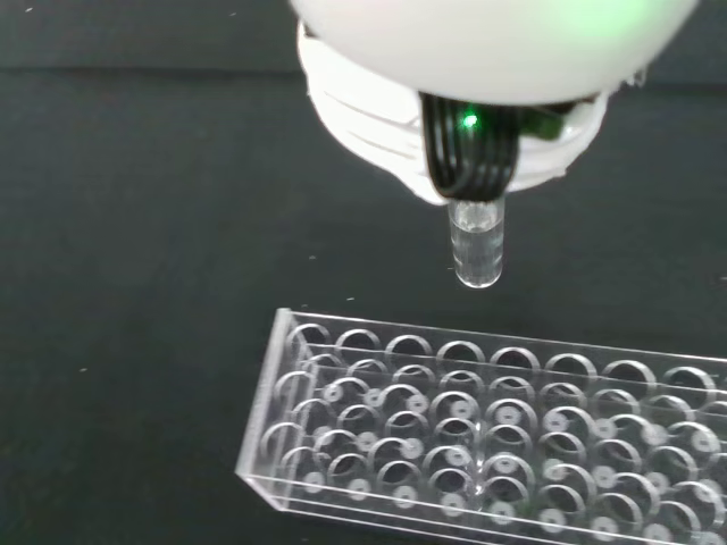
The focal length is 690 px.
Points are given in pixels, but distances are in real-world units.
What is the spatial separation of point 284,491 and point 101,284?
189 mm

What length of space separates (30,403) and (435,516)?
23.9 centimetres

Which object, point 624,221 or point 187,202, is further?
point 187,202

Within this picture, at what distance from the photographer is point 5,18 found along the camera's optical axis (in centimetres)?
57.9

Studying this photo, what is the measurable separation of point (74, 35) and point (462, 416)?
1.418 ft

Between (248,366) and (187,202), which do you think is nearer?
(248,366)

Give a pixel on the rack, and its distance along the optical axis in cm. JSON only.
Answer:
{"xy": [476, 437], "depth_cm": 36.1}

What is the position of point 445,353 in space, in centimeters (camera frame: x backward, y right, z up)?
(-37.7, 4.3, -4.4)

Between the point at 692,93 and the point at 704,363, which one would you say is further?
the point at 692,93

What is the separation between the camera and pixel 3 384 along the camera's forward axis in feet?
1.35

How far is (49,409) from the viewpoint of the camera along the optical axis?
0.40 metres

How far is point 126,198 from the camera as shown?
47.0 cm

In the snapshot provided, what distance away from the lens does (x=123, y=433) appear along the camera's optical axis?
387 millimetres

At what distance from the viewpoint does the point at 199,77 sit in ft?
1.70

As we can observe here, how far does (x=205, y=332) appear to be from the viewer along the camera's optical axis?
1.353ft

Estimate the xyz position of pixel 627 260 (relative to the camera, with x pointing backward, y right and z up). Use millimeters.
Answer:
(-406, 151, 8)

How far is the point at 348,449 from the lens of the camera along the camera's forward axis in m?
0.36

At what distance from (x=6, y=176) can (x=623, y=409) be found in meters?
0.43
